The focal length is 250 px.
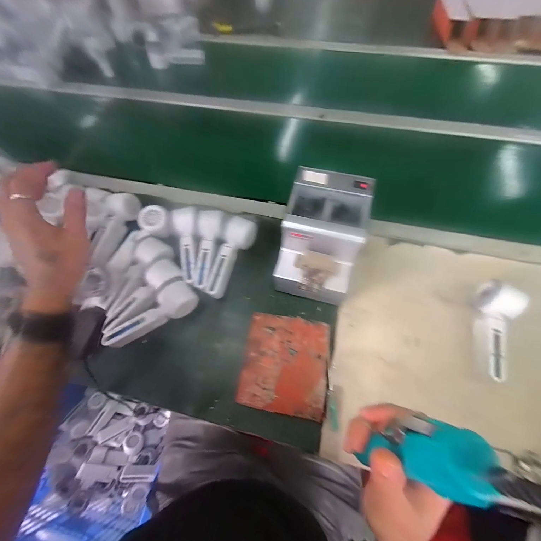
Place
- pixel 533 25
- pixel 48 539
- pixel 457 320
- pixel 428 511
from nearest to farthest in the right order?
pixel 428 511
pixel 457 320
pixel 48 539
pixel 533 25

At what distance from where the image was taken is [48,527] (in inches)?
25.28

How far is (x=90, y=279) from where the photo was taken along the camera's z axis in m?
0.423

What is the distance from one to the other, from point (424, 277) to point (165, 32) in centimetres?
96.9

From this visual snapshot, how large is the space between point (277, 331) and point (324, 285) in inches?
4.30

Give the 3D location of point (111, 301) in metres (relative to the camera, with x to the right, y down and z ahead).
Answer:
(-0.284, 0.055, 0.436)

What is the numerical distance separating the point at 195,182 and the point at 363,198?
751 millimetres

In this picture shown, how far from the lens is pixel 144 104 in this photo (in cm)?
68.2

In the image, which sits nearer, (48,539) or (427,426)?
(427,426)

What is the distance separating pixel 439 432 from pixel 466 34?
1120 millimetres

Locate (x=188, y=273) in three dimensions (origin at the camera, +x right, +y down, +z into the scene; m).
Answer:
(-0.151, 0.006, 0.455)

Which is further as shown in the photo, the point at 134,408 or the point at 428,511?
the point at 134,408

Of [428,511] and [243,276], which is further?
[243,276]

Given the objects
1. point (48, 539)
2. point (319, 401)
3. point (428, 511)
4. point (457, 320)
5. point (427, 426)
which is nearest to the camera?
point (427, 426)

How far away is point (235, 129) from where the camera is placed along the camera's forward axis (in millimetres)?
1031

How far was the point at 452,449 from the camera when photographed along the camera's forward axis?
0.471 ft

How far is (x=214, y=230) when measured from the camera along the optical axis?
48.1 centimetres

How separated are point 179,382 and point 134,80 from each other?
3.376ft

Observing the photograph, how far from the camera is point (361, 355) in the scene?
416 millimetres

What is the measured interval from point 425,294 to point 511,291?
11.5 centimetres

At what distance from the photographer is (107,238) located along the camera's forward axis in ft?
1.565

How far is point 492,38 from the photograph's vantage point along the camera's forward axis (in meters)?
0.763

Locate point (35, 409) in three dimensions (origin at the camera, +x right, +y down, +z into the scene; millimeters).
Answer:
(-287, 171, 295)
